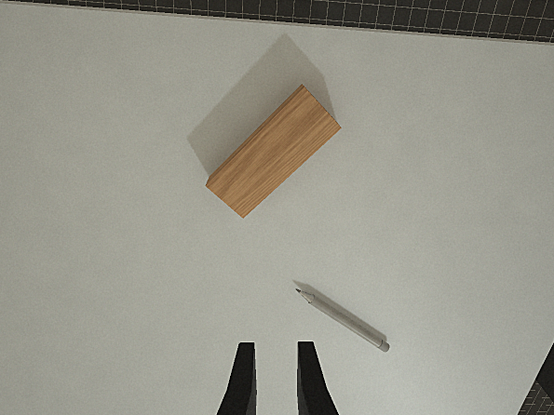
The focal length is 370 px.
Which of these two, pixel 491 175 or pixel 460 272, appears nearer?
pixel 491 175

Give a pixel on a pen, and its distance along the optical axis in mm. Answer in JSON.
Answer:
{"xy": [344, 321], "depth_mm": 378}

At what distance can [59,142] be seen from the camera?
30.3cm

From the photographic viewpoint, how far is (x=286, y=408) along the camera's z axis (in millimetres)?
446

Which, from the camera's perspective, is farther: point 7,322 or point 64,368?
point 64,368

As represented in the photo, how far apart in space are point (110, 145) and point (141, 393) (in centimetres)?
29.4

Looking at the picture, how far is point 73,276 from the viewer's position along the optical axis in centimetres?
35.9

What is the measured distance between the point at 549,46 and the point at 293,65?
19.5 cm

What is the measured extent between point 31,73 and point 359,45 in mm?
248

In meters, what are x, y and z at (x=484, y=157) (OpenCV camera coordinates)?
(0.178, -0.043, 0.316)

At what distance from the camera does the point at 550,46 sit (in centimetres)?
27.9

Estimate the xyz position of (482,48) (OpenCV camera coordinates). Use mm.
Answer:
(156, -120, 279)

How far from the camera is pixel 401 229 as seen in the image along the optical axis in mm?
344

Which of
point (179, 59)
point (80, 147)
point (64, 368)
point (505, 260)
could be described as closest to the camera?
point (179, 59)

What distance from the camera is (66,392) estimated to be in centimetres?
42.6

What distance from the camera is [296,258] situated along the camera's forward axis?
0.35m

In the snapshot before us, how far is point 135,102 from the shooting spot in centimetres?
29.1

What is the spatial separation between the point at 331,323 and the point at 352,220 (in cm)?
12.3

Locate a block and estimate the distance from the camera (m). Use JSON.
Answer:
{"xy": [273, 152], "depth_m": 0.288}
